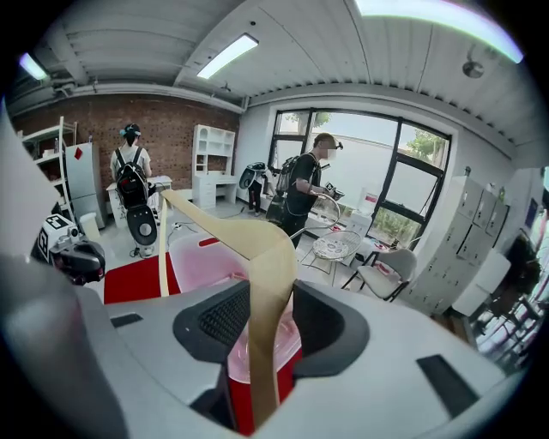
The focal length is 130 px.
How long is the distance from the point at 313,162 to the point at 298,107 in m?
2.411

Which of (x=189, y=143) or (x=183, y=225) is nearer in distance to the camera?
(x=183, y=225)

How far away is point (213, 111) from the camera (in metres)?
2.729

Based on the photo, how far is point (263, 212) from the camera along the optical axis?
3472 millimetres

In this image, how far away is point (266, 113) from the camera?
108.49 inches

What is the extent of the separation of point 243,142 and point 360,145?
3040 mm

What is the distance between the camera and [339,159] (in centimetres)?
234.6

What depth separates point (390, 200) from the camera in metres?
1.908

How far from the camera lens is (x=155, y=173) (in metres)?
2.368

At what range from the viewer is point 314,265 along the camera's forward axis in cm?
190.4

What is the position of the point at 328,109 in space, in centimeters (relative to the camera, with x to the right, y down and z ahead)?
(114.8, -226.9, 210.1)

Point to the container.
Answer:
[201,258]

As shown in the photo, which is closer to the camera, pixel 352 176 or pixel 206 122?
pixel 352 176

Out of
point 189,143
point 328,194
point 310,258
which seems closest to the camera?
point 328,194

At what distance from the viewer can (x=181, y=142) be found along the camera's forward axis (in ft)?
8.320

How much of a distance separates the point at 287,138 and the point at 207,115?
2.230m

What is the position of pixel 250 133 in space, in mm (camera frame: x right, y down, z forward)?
(-650, -2385, 3219)

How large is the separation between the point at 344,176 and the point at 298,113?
184.3cm
